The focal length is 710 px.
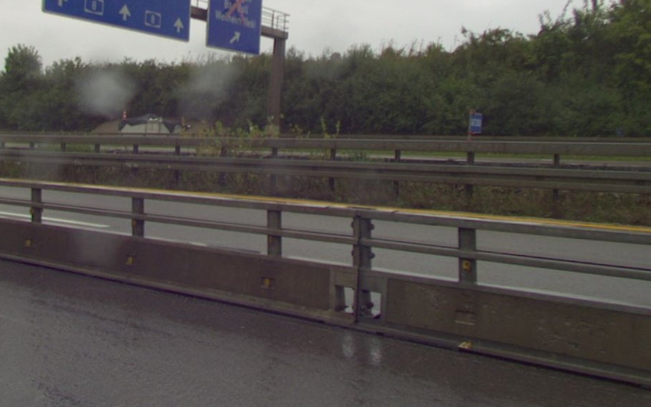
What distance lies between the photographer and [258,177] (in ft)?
48.7

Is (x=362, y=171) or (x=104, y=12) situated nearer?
(x=362, y=171)

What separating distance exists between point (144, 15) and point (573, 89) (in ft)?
67.7

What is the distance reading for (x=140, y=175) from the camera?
54.9 feet

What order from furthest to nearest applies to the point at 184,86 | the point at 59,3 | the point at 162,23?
the point at 184,86
the point at 162,23
the point at 59,3

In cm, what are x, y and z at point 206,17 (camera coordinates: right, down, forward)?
(-578, -894, 3426)

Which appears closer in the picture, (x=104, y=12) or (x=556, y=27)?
(x=104, y=12)

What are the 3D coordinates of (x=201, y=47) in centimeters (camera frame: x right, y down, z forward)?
(-576, -705, 3242)

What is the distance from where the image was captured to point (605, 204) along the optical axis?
12.4m

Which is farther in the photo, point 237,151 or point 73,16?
point 73,16

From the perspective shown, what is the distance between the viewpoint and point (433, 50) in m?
41.4

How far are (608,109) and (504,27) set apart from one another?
758 cm

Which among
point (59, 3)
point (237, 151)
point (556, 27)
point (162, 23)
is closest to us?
point (237, 151)

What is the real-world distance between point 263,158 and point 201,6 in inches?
791

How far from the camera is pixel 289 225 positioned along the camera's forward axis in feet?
32.8

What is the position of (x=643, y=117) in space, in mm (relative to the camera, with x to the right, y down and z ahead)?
(13674, -3837, 34685)

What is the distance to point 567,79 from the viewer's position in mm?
36738

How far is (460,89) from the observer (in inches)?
1507

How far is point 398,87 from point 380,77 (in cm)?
162

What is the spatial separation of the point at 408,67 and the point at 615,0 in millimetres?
10240

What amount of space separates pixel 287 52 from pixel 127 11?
17.4 meters

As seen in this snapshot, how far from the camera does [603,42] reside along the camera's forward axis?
123 feet

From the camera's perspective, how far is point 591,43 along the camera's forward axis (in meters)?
37.3
